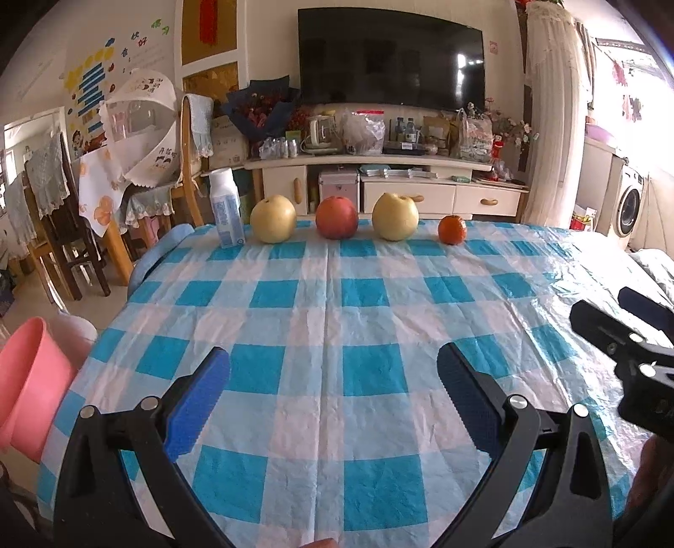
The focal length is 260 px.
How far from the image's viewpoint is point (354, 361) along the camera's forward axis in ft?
0.756

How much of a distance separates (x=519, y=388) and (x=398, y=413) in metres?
0.124

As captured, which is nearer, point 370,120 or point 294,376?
point 294,376

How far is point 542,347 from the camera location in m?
0.212

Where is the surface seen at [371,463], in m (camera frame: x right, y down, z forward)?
(0.027, 0.135, 0.148)

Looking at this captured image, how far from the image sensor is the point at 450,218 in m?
0.402

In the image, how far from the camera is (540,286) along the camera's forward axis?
30.0cm

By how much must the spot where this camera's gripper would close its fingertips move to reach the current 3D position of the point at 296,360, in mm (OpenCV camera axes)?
(-34, 45, 102)

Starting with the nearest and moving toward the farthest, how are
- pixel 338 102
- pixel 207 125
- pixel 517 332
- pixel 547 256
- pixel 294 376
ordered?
pixel 294 376 < pixel 517 332 < pixel 547 256 < pixel 207 125 < pixel 338 102

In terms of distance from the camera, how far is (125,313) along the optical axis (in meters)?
0.283

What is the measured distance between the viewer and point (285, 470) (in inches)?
5.68

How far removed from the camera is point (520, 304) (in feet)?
0.898

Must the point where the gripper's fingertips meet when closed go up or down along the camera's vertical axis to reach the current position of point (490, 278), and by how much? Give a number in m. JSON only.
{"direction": "up", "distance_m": 0.030}

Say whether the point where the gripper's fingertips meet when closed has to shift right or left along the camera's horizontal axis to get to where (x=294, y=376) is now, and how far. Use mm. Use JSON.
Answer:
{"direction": "left", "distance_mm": 35}

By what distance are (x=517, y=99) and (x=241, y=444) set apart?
2.255 meters

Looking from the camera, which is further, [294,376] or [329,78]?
[329,78]

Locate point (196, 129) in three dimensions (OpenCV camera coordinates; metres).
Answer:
(-0.724, -0.774, 1.069)

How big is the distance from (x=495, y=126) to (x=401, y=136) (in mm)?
704

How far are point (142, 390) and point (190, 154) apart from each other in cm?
134.5

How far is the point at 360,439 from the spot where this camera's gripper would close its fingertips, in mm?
97

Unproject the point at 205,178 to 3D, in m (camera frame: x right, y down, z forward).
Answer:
(-0.791, -0.600, 1.388)

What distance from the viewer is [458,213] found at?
143.5 centimetres

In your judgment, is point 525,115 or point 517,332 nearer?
point 517,332

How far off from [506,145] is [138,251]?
268.4cm

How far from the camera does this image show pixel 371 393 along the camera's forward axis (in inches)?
7.87

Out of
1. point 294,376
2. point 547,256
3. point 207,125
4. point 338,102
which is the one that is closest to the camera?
point 294,376

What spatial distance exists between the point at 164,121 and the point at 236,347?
54.91 inches
